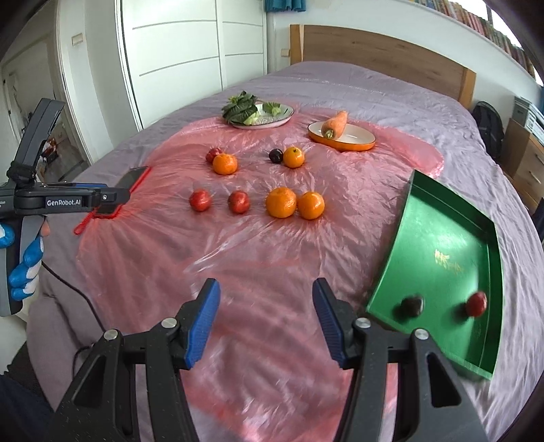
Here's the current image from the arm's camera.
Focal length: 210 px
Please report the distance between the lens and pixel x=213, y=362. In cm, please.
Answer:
16 centimeters.
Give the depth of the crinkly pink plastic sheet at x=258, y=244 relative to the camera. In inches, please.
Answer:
10 inches.
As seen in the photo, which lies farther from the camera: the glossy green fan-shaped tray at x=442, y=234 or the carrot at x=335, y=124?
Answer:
The carrot.
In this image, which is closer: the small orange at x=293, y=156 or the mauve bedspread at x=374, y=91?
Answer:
The small orange.
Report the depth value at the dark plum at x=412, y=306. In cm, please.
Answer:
17 centimeters.
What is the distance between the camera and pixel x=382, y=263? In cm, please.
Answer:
21 centimeters.
